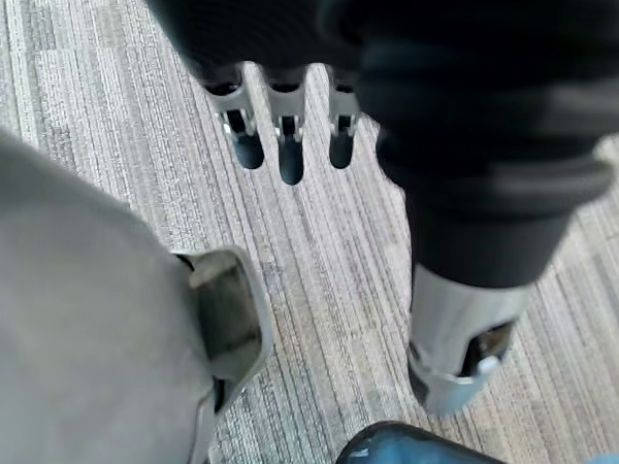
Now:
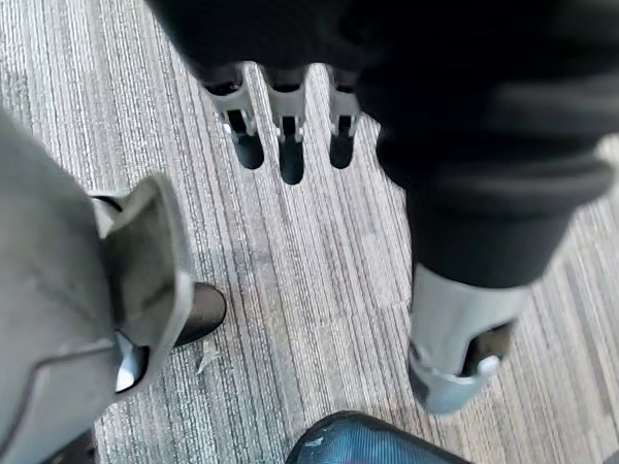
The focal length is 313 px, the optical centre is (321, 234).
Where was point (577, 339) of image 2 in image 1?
[613, 334]
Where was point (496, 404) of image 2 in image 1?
[535, 405]
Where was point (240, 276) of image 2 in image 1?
[272, 296]
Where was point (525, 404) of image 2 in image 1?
[565, 404]
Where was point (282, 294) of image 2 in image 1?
[312, 310]
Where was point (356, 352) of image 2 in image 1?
[389, 362]
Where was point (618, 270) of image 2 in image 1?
out of view
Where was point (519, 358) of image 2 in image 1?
[554, 357]
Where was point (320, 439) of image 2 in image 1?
[366, 450]
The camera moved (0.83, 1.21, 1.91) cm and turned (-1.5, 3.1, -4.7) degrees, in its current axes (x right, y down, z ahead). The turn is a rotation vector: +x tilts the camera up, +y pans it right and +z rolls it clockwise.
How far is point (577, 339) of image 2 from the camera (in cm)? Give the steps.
In image 1: (613, 334)
Lens distortion: small
With the camera's turn undone = (613, 334) rotated by (1.5, -3.1, 4.7) degrees = (572, 342)
Disparity in x = 572 − 577 = -5 px, too small to triangulate
Depth ≈ 60.4 cm
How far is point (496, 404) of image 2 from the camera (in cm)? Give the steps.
In image 1: (535, 405)
Lens distortion: small
With the camera's turn undone = (535, 405) rotated by (1.5, -3.1, 4.7) degrees = (495, 405)
Disparity in x = 495 − 496 = -1 px, too small to triangulate
Depth ≈ 49.1 cm
